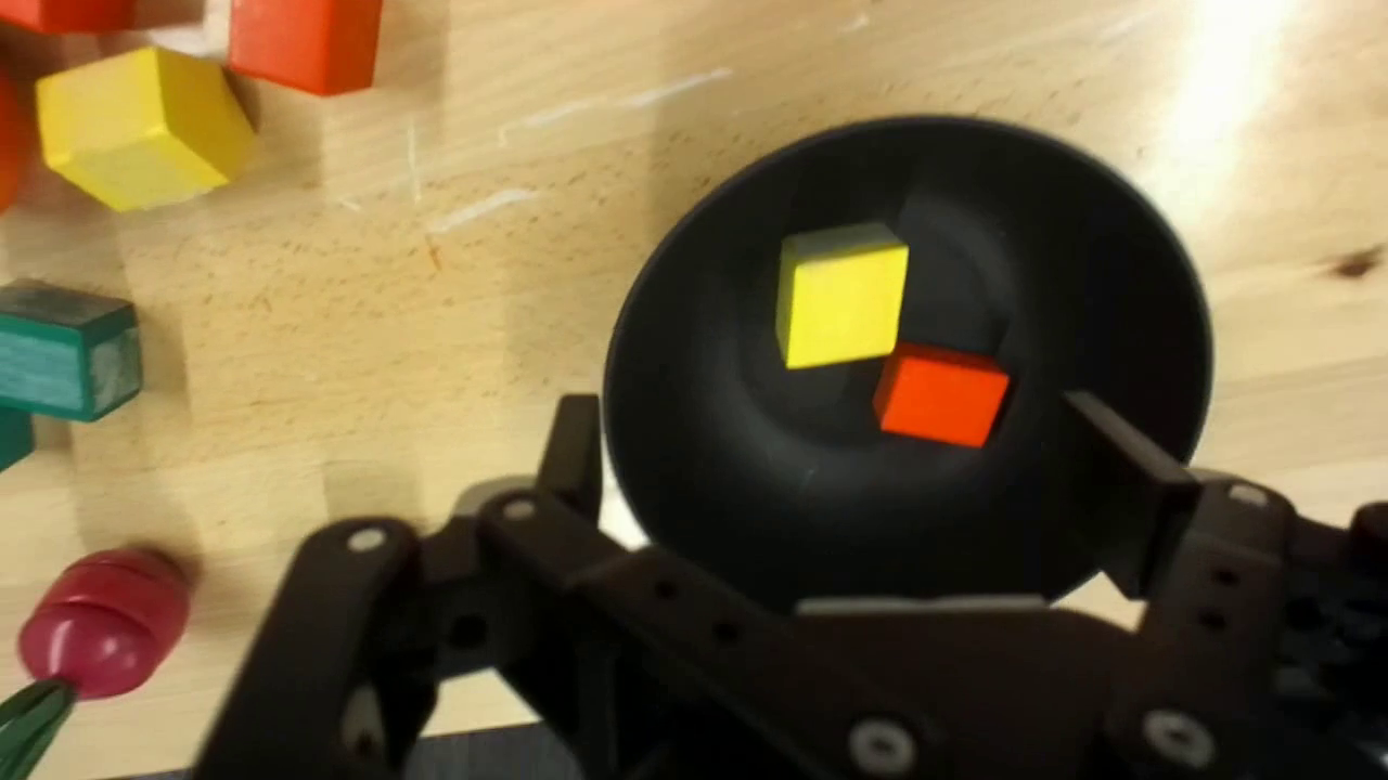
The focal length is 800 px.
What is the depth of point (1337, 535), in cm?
11.5
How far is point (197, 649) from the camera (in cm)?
36.6
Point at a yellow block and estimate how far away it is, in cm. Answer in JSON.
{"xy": [846, 302], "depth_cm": 23.5}
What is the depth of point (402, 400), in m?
0.304
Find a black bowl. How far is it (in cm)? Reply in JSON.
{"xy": [695, 444], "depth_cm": 27.9}
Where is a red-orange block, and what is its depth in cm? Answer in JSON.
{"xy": [940, 404], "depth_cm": 27.2}
